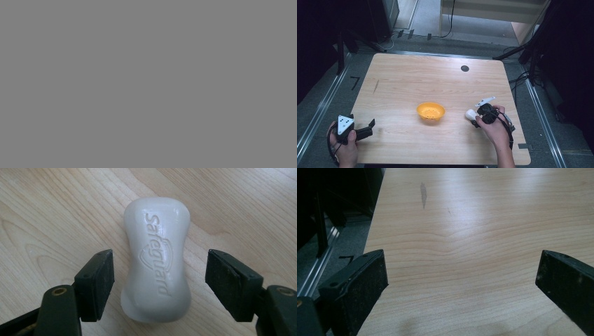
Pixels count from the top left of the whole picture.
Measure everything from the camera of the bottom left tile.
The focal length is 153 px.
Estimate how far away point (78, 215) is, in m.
0.136
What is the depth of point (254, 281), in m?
0.065
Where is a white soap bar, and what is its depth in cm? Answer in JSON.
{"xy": [158, 262], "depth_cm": 10.2}
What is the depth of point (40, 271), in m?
0.130
